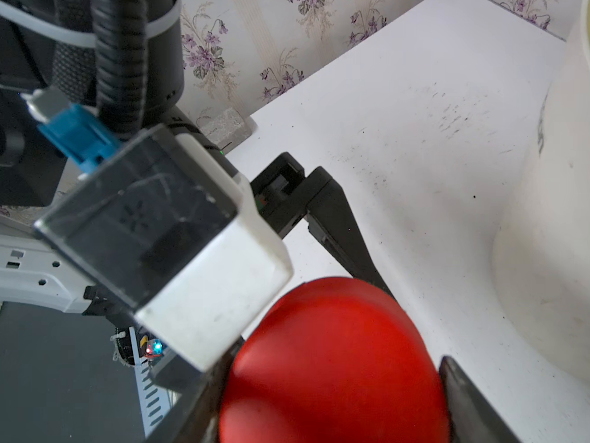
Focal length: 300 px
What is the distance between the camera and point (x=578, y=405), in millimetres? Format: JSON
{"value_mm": 283}
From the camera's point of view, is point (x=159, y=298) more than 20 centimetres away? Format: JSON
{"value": false}
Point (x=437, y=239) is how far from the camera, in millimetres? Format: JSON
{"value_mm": 397}
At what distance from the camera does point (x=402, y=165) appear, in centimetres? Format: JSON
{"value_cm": 46.0}
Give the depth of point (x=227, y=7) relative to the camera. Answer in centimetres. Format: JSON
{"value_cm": 52.3}
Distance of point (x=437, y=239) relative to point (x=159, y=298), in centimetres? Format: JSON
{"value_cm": 39.6}
